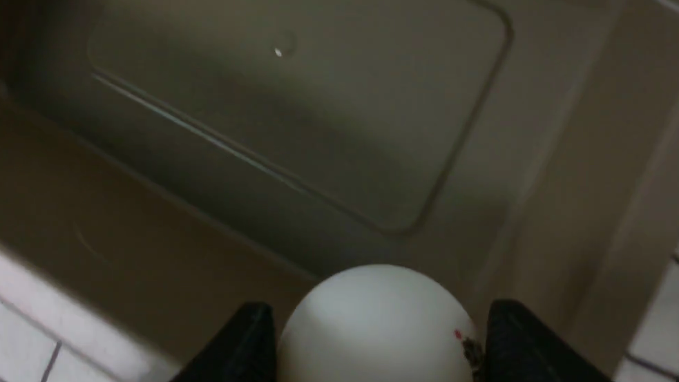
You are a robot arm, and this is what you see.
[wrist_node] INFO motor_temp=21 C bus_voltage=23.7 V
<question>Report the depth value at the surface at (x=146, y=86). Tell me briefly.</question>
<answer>That's 28.0 cm.</answer>
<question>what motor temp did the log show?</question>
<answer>21 C</answer>
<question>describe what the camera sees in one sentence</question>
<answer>A rounded white object with a small red mark sits between two dark gripper fingers, above an empty brownish-grey bin on a white tiled surface.</answer>
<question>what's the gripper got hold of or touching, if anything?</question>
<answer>a rounded white object with a red mark</answer>
